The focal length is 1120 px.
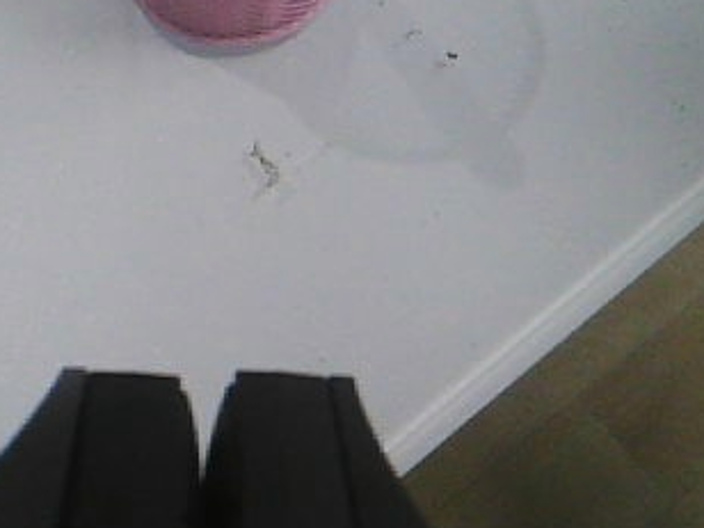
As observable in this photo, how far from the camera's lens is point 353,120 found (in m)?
0.372

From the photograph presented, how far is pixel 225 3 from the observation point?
0.358 metres

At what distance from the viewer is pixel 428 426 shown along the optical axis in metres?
0.337

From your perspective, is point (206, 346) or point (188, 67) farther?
point (188, 67)

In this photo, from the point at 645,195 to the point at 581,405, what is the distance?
77.9 cm

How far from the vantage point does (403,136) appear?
37.1 centimetres

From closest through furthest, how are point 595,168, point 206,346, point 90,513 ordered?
point 90,513
point 206,346
point 595,168

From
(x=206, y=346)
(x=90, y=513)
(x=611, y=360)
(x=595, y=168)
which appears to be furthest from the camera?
(x=611, y=360)

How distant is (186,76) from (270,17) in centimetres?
3.5

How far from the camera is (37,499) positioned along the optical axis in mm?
89

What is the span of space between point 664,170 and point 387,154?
86mm

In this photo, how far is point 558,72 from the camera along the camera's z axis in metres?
0.382

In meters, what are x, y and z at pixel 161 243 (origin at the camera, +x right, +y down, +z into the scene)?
(-0.060, -0.006, 0.352)

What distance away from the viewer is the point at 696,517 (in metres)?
1.089

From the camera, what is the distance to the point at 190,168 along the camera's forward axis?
0.362 metres

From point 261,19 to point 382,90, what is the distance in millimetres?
47

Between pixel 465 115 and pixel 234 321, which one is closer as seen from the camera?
pixel 234 321

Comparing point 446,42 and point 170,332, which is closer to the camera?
point 170,332

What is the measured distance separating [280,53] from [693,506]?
840 millimetres

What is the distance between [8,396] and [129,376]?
232 mm

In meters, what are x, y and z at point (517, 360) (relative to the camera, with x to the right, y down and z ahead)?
(0.049, 0.028, 0.347)

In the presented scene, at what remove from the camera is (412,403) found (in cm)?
33.9

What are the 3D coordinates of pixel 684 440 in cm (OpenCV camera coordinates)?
(30.7, 16.3, 111.5)
